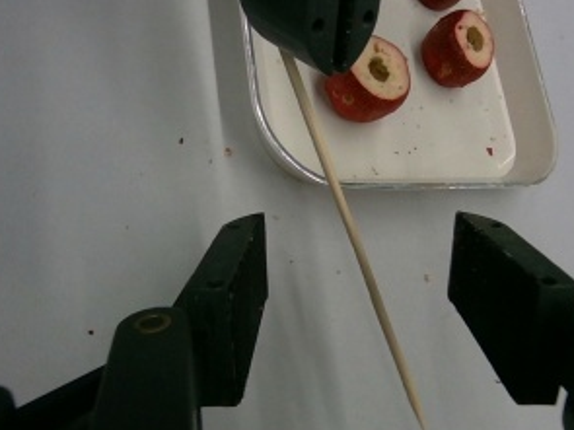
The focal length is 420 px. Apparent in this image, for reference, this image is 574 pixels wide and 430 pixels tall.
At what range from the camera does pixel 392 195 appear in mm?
166

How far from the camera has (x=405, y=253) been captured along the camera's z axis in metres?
0.162

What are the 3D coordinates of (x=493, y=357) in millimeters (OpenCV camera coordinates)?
(39, 27, 77)

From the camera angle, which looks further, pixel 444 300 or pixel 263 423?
pixel 444 300

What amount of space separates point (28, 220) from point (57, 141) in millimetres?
23

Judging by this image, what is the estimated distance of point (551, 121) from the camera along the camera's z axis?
0.623 ft

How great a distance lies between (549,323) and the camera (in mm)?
63

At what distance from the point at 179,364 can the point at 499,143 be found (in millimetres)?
190

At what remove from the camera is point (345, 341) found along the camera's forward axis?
14.3 cm

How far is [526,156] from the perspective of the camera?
0.194 meters

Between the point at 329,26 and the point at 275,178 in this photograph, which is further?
the point at 275,178

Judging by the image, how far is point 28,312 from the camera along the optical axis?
0.361 ft

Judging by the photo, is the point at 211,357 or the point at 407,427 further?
the point at 407,427

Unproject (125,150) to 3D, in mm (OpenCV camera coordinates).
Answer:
(-47, -19, 129)

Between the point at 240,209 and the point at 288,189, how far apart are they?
19mm

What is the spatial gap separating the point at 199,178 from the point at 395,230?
0.077 m

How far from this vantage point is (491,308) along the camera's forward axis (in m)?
0.078
